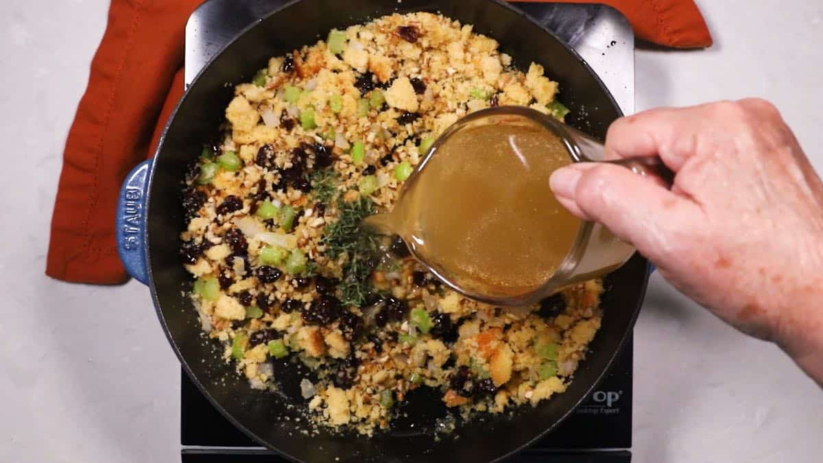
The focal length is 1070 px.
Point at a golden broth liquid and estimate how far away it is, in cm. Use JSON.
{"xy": [489, 208], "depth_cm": 56.2}
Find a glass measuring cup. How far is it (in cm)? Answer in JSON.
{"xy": [579, 252], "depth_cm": 50.6}
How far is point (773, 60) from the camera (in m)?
0.740
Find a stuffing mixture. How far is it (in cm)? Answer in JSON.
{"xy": [346, 273], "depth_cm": 65.9}
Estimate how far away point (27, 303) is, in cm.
73.3
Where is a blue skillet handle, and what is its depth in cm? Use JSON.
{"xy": [132, 221], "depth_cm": 64.7}
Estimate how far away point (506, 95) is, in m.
0.664
